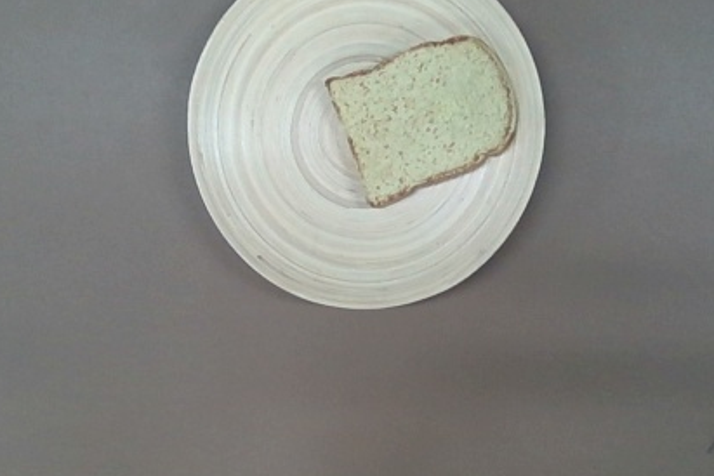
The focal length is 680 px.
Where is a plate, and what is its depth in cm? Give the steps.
Pixel: (339, 9)
Edges: (188, 126), (544, 126)
Size in the image = 544 - 188 = 356 px
Actual size ≈ 29.9 cm
Depth = focal length · actual size / size in the image = 680 · 29.9 / 356 = 57.1 cm
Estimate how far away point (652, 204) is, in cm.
60.3
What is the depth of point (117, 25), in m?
0.598
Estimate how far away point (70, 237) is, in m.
0.632
